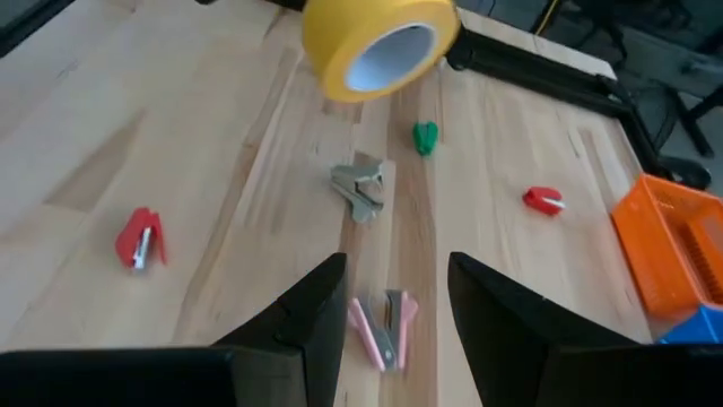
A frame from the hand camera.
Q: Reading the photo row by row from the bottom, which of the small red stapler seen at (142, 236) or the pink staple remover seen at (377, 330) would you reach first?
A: the pink staple remover
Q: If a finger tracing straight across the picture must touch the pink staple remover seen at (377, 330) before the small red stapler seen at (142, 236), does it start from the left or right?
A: right
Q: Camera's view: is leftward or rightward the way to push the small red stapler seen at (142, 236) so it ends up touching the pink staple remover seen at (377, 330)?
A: rightward
